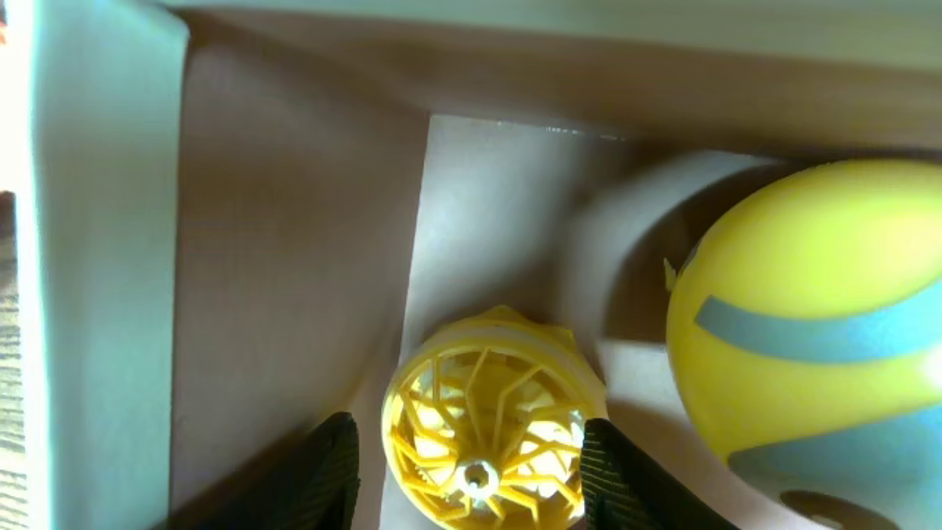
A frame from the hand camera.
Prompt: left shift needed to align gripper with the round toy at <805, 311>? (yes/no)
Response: No.

